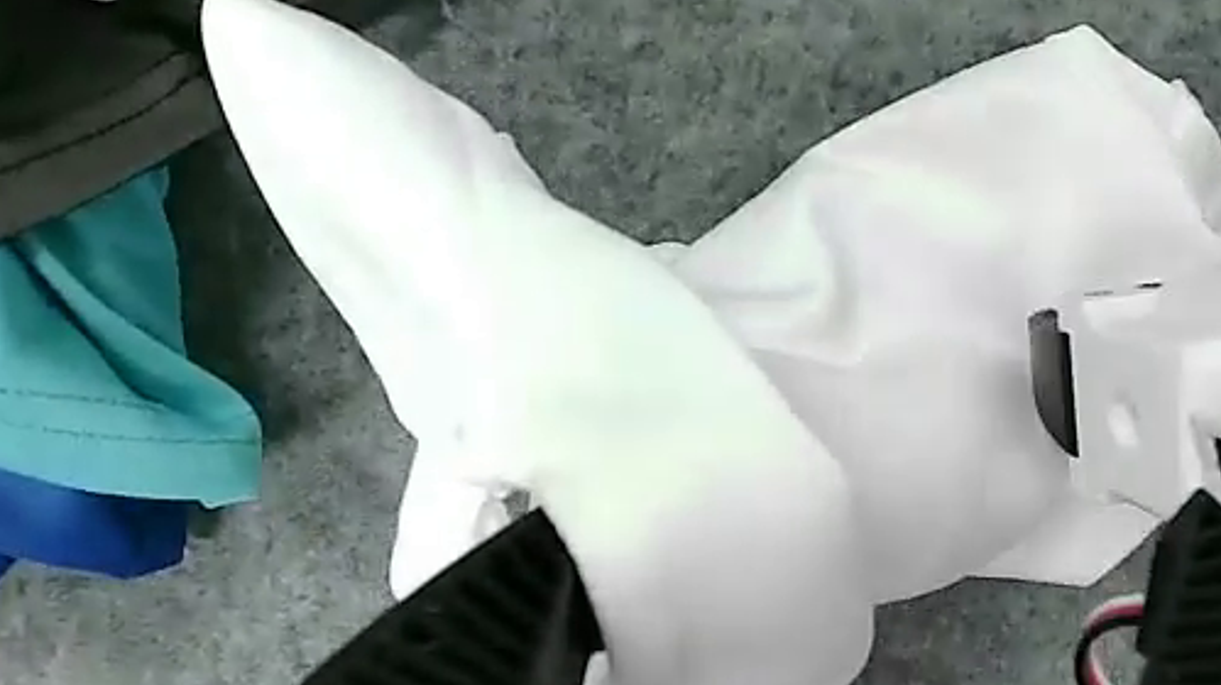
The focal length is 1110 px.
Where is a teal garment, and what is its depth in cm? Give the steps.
Pixel: (67, 385)
Edge pixels: (31, 231), (129, 495)
Apparent size = √((129 - 31)² + (495 - 231)²) = 282 px
True size ≈ 5.6 cm
Distance = focal length × true size / apparent size = 1110 × 5.6 / 282 = 22.0 cm
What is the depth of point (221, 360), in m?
0.275
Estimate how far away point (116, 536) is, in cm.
23.9
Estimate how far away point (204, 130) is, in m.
0.239
